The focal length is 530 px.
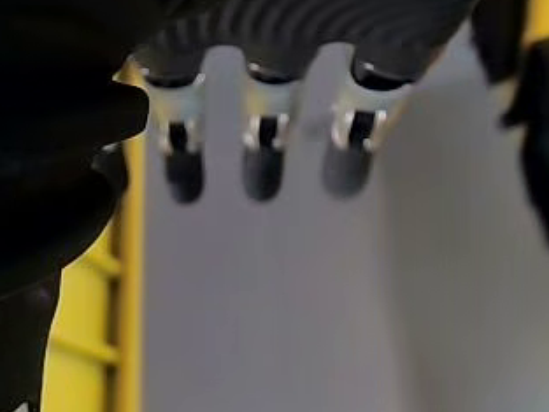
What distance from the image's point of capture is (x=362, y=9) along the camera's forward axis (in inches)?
3.91

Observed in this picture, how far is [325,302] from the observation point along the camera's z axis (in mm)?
1108

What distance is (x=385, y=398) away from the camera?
99.4 cm

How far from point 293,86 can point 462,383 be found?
944mm

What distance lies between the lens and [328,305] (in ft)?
3.612

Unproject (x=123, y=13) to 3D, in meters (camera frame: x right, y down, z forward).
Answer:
(-0.018, -0.023, 0.063)

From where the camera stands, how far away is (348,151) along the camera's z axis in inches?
6.31

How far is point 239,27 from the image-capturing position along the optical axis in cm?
9.9

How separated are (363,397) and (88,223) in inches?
40.18

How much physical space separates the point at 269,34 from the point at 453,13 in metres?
0.033

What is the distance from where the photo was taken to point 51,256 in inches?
2.47

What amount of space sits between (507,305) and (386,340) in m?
0.212

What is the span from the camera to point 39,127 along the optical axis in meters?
0.056

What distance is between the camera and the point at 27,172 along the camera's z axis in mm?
58

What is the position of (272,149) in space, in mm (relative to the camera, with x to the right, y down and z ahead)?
(-1, -18, 174)

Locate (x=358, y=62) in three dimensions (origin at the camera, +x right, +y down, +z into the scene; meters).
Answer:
(0.017, -0.031, 0.122)
